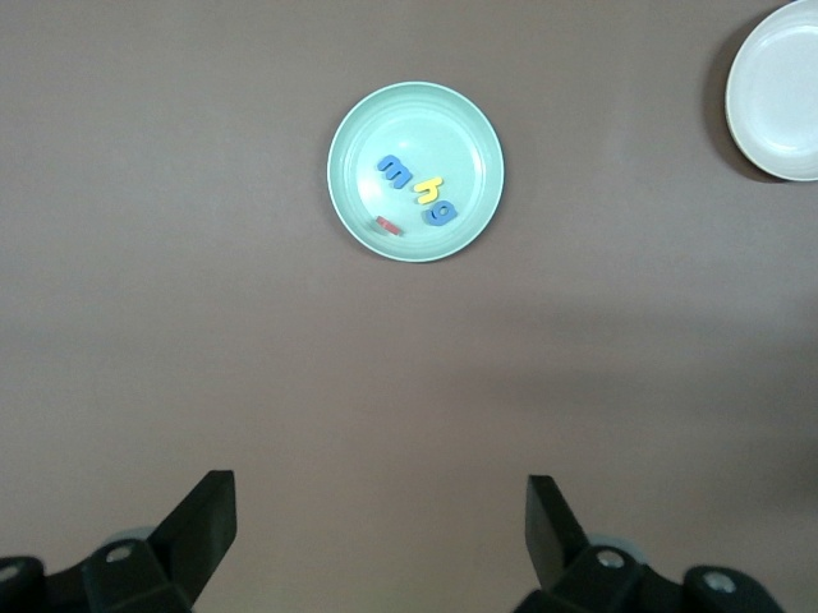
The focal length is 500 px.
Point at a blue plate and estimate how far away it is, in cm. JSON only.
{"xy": [410, 134], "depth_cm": 57.4}
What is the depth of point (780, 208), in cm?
59.9
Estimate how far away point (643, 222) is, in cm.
59.8
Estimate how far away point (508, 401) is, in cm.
62.6
